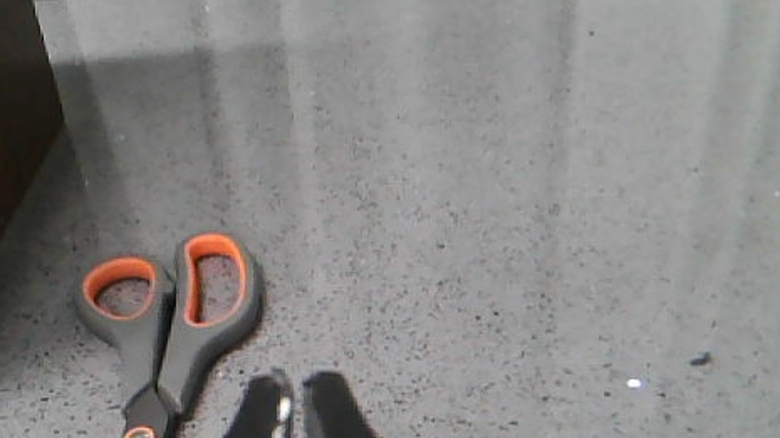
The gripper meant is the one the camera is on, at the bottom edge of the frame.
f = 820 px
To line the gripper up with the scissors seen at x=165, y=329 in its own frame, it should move 5.0 cm left and 8.7 cm down.
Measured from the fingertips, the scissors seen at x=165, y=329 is 21.3 cm away.
